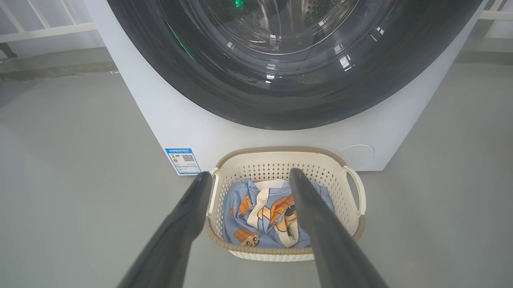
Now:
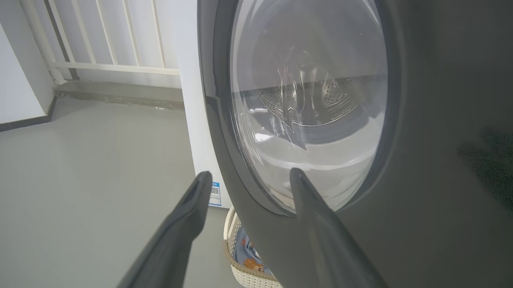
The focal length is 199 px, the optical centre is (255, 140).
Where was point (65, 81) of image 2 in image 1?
[0, 62]
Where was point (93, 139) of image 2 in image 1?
[46, 123]
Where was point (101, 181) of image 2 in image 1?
[62, 169]
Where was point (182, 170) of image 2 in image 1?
[154, 139]
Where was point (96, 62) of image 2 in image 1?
[24, 29]
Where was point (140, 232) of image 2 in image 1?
[116, 218]
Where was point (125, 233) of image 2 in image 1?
[99, 222]
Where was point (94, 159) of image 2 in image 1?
[51, 145]
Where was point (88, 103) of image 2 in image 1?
[35, 82]
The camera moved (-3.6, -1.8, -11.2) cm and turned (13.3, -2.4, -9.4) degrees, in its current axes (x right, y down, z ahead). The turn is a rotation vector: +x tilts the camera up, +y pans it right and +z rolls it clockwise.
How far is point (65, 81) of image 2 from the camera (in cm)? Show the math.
Same point in image 1: (0, 62)
Lens distortion: too large to triangulate
Depth by eye ≈ 116.8 cm
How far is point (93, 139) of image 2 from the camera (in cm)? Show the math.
Same point in image 1: (46, 123)
Lens distortion: too large to triangulate
Depth by eye ≈ 92.0 cm
